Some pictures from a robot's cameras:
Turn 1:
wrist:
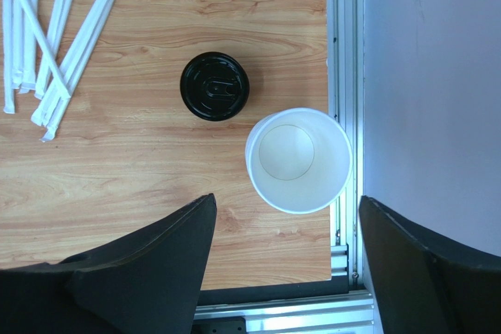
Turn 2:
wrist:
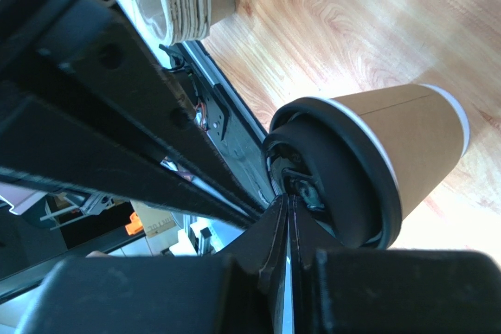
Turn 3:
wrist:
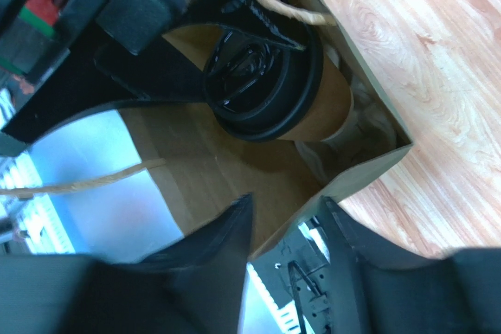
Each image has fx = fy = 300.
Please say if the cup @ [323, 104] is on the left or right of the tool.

The cup @ [323, 104]? right.

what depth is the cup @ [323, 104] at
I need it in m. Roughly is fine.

Somewhere near 0.20 metres.

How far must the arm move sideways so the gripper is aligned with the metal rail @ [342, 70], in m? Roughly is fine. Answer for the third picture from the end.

Estimate: 0.08 metres right.

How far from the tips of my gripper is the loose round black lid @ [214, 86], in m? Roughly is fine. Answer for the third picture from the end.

The gap is 0.31 metres.

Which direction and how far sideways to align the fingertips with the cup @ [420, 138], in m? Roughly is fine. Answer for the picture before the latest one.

Roughly 0.06 metres right.

